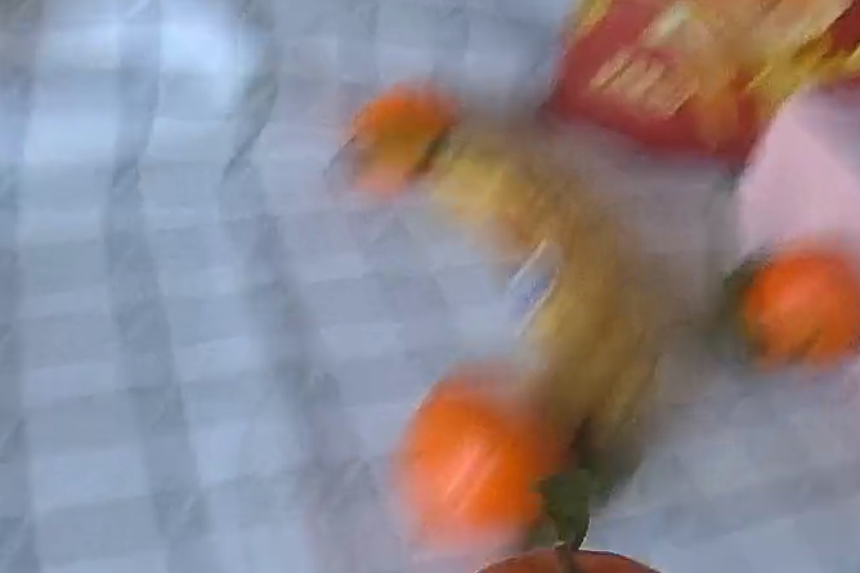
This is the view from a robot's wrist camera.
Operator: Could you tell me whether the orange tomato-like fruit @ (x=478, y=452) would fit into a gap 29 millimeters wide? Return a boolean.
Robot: false
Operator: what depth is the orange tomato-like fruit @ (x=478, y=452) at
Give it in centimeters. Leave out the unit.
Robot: 24.0
